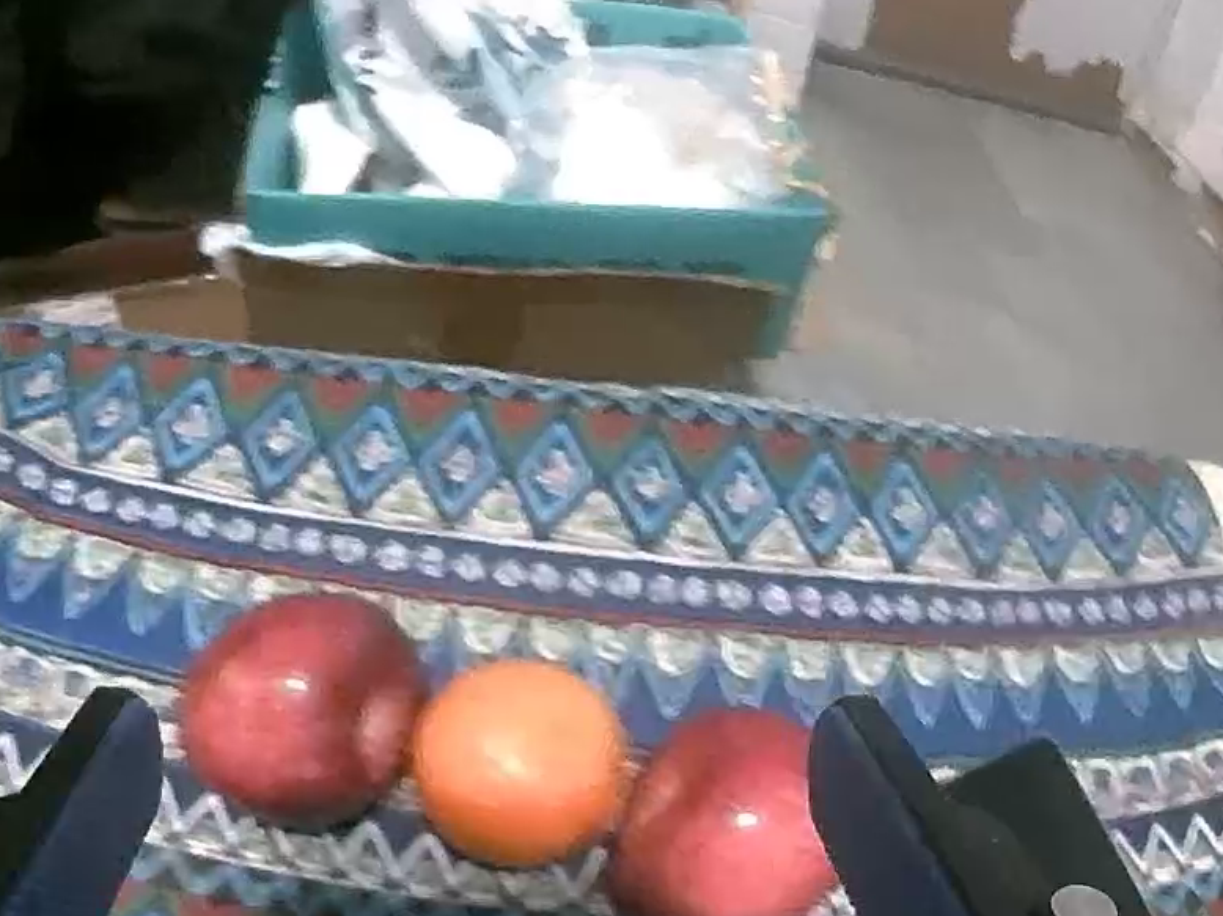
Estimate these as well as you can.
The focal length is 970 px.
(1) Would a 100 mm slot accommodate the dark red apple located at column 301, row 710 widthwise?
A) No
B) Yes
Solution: B) Yes
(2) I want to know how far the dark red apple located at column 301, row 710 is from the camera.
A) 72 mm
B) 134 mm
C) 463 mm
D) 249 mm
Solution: D) 249 mm
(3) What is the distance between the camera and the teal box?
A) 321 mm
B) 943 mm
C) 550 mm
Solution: C) 550 mm
